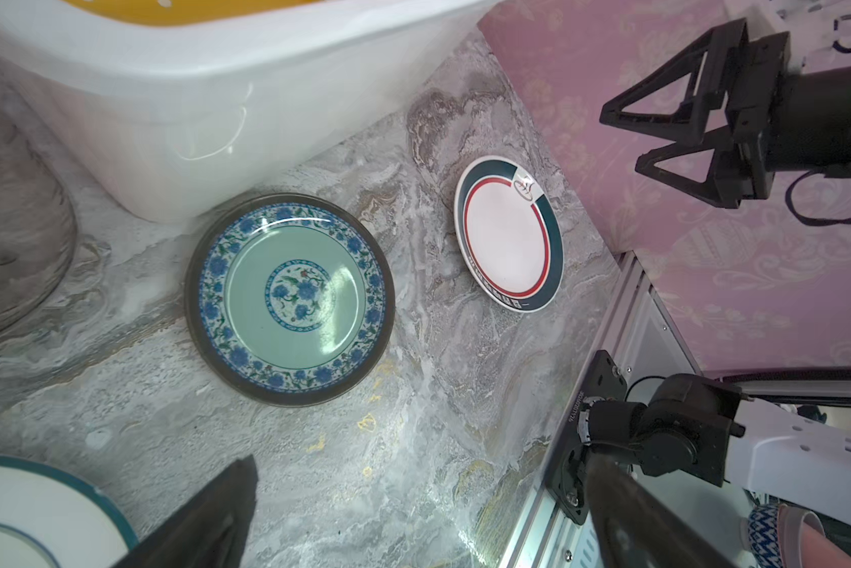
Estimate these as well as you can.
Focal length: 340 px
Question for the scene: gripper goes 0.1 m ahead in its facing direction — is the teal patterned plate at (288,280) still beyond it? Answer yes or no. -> Yes
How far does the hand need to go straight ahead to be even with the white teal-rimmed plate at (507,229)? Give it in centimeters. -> Roughly 34.6 cm
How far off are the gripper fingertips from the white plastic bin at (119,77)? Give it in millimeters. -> Roughly 126 mm
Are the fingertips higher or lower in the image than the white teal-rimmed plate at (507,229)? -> Lower
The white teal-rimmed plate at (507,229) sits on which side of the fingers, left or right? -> Right
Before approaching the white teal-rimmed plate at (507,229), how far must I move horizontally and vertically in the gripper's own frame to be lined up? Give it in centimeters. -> Right by 11.3 cm; down by 5.1 cm
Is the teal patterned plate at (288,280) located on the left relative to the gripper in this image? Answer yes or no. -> Yes
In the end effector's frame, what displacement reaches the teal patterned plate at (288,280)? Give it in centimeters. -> Left by 10.1 cm; down by 3.2 cm; forward by 17.8 cm
